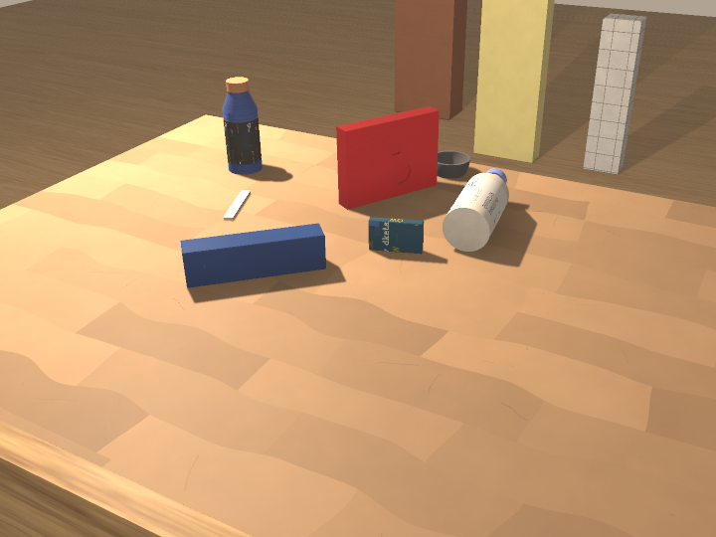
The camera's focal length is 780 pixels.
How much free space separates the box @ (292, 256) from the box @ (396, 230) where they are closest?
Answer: approx. 6 centimetres
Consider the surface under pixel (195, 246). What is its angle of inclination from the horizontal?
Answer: approx. 0°
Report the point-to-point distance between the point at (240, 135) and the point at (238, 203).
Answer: approx. 12 centimetres
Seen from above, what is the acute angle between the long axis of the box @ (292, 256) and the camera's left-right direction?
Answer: approx. 14°
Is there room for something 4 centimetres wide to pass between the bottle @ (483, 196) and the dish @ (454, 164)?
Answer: yes
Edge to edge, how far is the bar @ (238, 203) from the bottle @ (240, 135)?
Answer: approx. 6 centimetres
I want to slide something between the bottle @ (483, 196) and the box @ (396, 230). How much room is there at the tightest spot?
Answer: approx. 2 centimetres
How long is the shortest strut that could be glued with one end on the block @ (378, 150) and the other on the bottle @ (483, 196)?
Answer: approx. 7 centimetres
